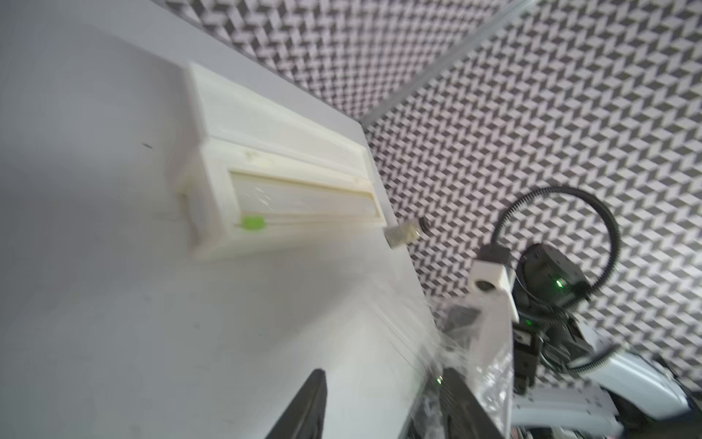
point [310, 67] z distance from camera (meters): 0.596
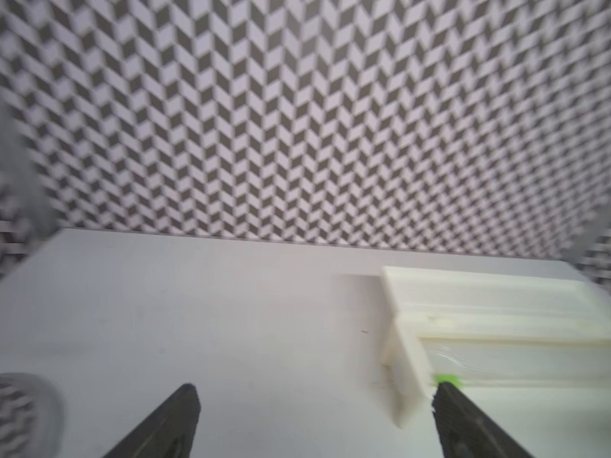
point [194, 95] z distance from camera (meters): 0.412
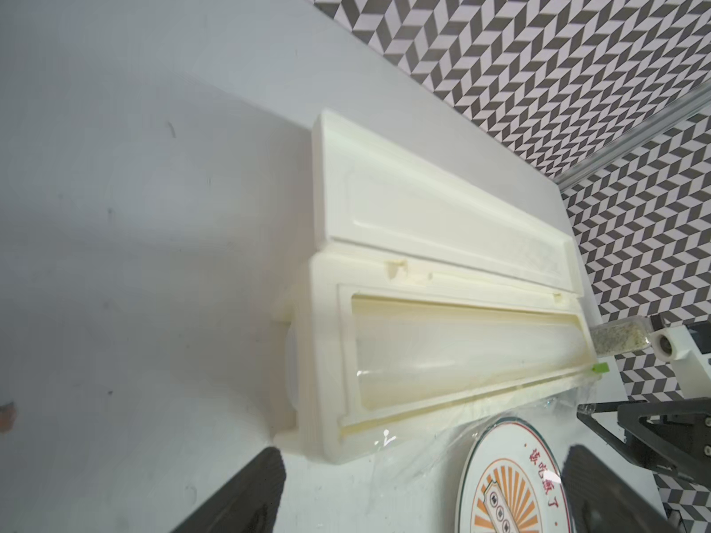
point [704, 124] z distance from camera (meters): 0.525
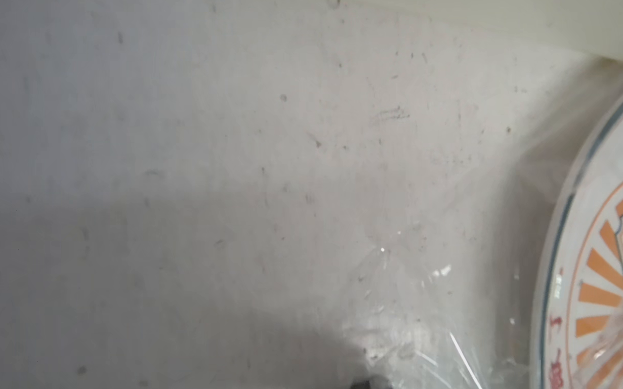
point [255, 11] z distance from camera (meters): 0.079
